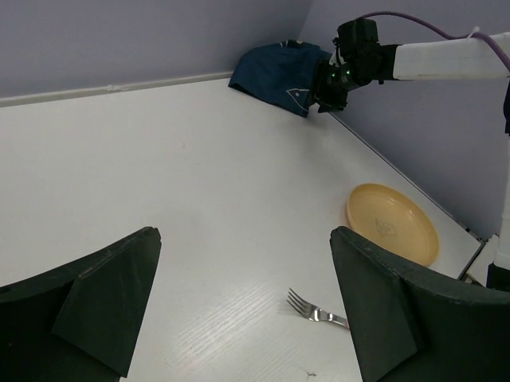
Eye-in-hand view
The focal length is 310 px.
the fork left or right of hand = right
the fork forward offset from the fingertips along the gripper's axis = 73 millimeters
